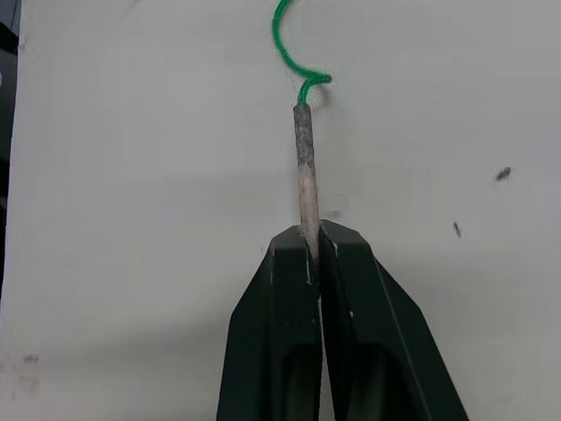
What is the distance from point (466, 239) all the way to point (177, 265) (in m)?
0.09

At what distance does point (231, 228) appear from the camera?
4.50 inches

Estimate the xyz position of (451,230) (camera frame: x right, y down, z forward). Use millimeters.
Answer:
(53, 6, 112)

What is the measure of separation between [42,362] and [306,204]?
0.09 m

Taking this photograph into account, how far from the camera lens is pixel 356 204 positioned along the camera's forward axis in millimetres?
111

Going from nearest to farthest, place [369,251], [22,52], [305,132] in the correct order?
[369,251] < [305,132] < [22,52]

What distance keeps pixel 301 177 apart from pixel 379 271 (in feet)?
0.12

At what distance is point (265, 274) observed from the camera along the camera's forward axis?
0.242 ft

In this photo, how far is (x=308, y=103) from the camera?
117 millimetres

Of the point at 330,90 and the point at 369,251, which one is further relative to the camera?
the point at 330,90

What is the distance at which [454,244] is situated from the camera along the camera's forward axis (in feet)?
0.36

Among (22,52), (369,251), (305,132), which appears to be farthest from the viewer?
(22,52)

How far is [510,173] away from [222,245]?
0.327 feet

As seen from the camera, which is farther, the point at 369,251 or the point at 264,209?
the point at 264,209

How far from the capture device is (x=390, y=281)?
0.234 ft

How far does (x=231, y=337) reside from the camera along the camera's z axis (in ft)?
0.21

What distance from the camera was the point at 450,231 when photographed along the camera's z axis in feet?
0.37

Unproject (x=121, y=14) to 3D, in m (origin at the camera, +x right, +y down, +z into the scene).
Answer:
(-0.061, -0.075, 0.134)

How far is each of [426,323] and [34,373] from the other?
0.356ft

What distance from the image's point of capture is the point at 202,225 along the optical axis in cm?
11.5

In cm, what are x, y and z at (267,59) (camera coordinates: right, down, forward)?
(-0.5, -5.2, 12.4)
